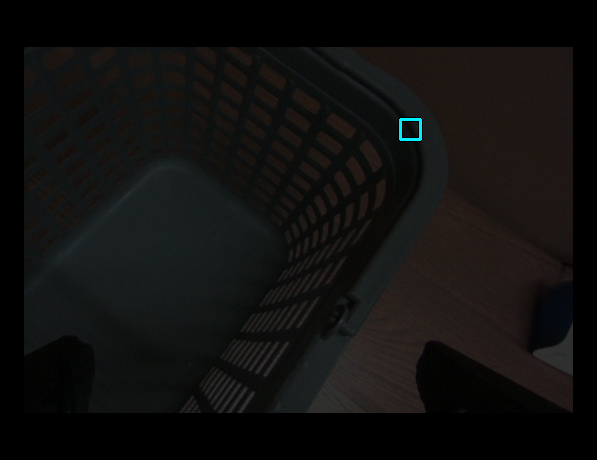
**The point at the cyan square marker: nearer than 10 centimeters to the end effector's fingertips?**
no

